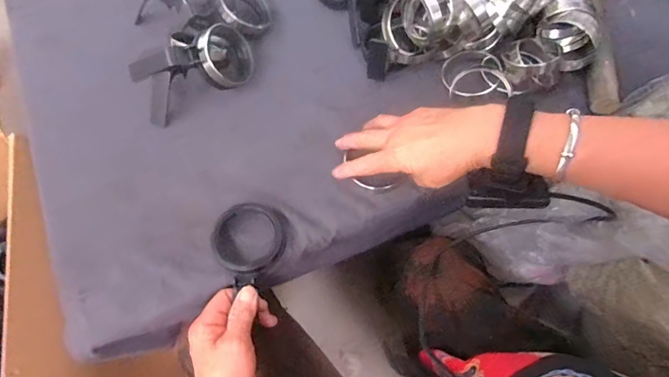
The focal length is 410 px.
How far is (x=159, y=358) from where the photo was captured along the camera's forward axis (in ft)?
1.91

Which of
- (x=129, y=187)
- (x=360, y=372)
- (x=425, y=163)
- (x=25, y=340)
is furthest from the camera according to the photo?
(x=360, y=372)

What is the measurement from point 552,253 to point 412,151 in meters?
0.21

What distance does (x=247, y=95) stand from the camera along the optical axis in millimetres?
485

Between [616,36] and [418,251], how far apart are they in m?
0.42

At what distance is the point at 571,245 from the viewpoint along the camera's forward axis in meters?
0.44

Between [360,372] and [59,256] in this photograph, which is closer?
[59,256]

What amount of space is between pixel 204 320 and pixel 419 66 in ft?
1.27

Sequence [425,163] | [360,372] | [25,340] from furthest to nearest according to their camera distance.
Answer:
[360,372] → [25,340] → [425,163]

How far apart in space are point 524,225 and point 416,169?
0.642 feet

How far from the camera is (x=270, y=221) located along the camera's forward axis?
41.3 cm

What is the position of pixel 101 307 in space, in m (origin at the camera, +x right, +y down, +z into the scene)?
(-0.218, 0.111, 0.383)

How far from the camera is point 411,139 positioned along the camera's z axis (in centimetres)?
37.7

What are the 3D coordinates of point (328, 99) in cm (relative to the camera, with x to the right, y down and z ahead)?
(-0.8, -10.7, 49.4)

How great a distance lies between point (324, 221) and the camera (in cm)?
42.5

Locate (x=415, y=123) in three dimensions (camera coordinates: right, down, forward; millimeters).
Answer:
(75, -60, 382)

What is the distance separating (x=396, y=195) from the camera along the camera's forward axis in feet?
1.47

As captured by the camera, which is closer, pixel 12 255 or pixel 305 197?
pixel 305 197

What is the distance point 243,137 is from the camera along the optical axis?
46.3cm

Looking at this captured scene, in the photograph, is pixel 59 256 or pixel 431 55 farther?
pixel 431 55

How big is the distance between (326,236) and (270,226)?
0.192 ft

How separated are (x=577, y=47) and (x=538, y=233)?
23.8 cm

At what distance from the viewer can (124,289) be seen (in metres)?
0.39
